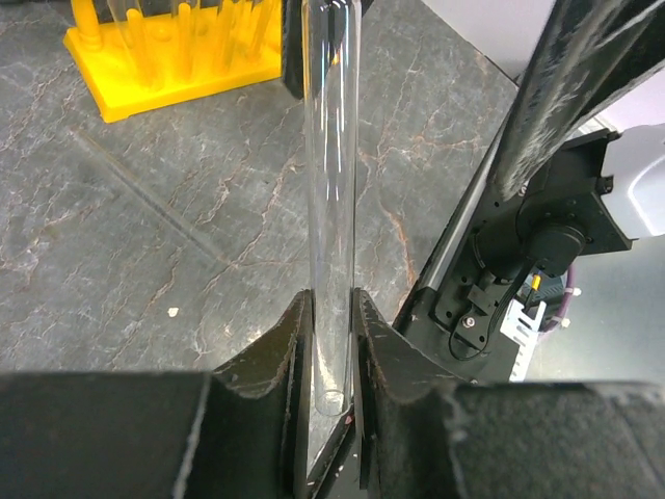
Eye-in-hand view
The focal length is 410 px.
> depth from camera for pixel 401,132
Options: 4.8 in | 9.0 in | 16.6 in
16.6 in
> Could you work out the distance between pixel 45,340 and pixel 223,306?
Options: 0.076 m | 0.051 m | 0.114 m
0.114 m
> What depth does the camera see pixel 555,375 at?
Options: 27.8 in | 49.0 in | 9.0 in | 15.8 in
15.8 in
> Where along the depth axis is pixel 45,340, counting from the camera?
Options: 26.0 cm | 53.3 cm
26.0 cm
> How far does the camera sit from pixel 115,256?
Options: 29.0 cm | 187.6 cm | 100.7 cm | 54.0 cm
29.0 cm
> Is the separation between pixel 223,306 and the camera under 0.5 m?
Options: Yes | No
Yes
